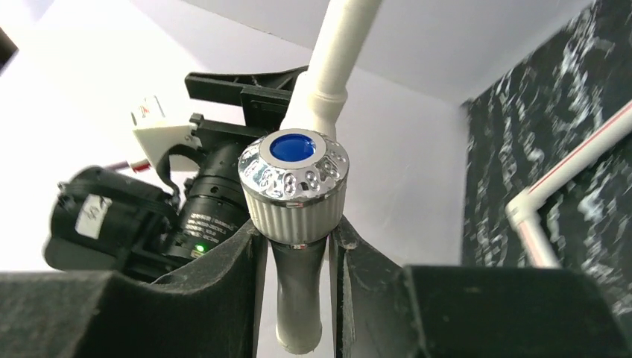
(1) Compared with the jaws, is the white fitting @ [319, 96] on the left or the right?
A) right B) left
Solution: A
